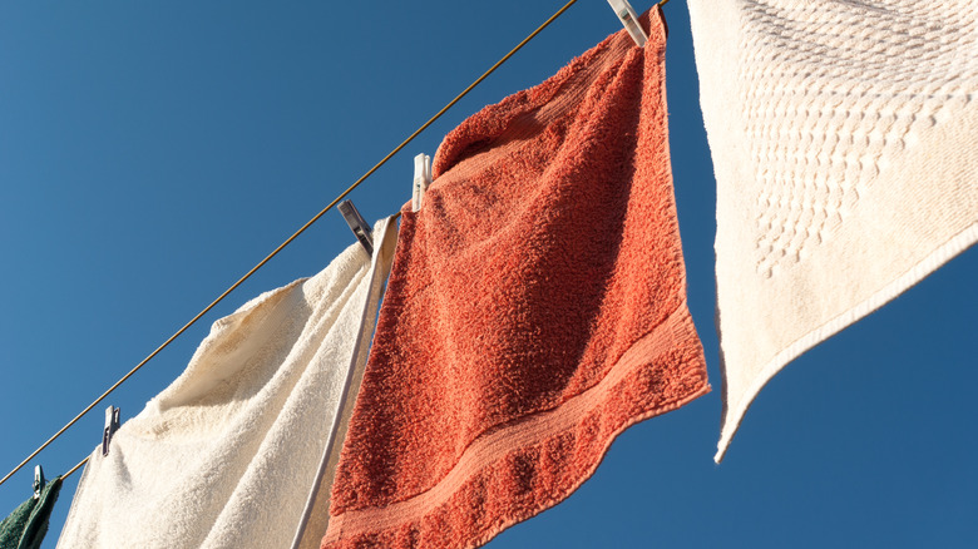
Looking through the camera, the white clothespin on line at (420,179) is about 1.61 m away.
